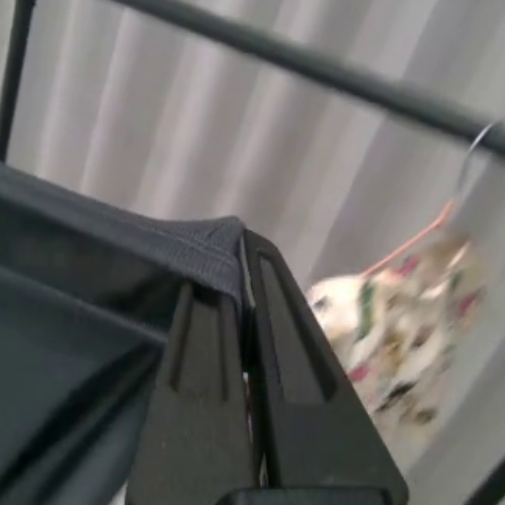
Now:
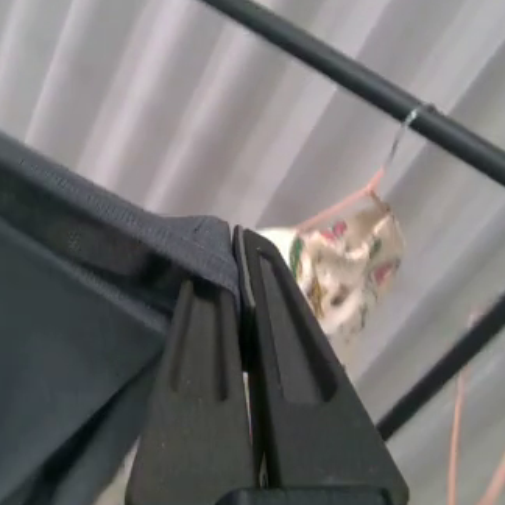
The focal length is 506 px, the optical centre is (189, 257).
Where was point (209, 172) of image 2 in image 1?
[261, 216]
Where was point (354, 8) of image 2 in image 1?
[392, 34]
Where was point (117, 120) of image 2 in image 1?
[164, 175]
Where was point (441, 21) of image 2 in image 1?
[488, 33]
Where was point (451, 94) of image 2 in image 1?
out of view
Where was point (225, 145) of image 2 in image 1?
[274, 187]
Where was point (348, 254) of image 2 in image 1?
[426, 292]
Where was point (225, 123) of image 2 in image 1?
[271, 166]
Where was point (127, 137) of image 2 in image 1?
[174, 191]
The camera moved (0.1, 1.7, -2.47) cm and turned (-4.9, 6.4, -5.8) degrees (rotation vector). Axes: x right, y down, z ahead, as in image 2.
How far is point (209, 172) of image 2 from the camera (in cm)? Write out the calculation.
In image 1: (261, 216)
Lens distortion: small
Without the rotation = (261, 216) rotated by (4.9, -6.4, 5.8) degrees = (210, 177)
Disparity in y = 177 - 172 = 5 px, too small to triangulate
Estimated depth ≈ 122.6 cm
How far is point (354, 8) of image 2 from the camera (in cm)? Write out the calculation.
In image 1: (392, 34)
Lens distortion: small
Without the rotation = (392, 34) rotated by (4.9, -6.4, 5.8) degrees = (359, 10)
Disparity in x = 359 - 354 = 5 px, too small to triangulate
Estimated depth ≈ 95.4 cm
